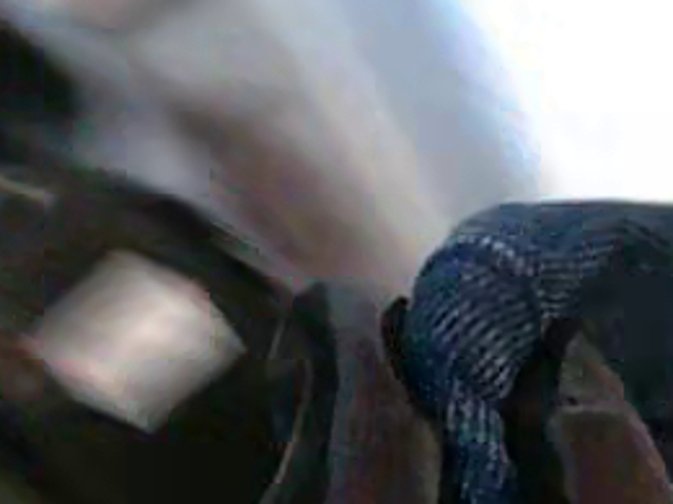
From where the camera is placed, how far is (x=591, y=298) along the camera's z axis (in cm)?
9.7

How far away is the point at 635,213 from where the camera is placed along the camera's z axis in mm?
106

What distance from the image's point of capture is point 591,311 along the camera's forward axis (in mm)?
96

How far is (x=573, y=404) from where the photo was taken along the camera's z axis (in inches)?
3.03

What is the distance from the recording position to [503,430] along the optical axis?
78mm

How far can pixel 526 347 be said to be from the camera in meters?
0.085
